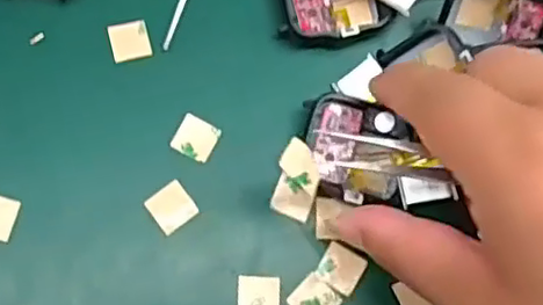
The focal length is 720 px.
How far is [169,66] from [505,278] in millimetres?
148

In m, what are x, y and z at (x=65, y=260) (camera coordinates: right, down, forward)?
(-0.075, 0.039, 0.261)

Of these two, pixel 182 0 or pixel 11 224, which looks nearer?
pixel 11 224

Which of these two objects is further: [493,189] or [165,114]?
[165,114]

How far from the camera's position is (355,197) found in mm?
276

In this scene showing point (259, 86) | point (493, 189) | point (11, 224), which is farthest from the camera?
point (259, 86)

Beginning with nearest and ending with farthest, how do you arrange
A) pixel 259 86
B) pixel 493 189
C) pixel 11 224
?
pixel 493 189 < pixel 11 224 < pixel 259 86

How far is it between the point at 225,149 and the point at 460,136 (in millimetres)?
100

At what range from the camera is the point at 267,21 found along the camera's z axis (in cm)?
29.9

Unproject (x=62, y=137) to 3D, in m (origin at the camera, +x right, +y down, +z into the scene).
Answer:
(-0.081, -0.006, 0.273)

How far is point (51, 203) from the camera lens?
26.6 centimetres

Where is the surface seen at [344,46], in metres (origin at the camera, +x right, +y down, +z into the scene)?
(0.029, -0.044, 0.300)

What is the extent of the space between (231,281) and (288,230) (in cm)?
2.9

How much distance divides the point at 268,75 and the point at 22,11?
10.2 cm

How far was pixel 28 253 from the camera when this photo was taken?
0.262m

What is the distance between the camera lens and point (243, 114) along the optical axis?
0.288 meters

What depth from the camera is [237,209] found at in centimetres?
27.9

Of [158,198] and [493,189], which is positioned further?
[158,198]

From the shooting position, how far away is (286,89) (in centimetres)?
29.4

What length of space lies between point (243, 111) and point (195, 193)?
1.50 inches

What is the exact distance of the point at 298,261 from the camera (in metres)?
0.277

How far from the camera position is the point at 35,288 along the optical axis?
0.849ft

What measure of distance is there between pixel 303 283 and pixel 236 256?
0.027 meters
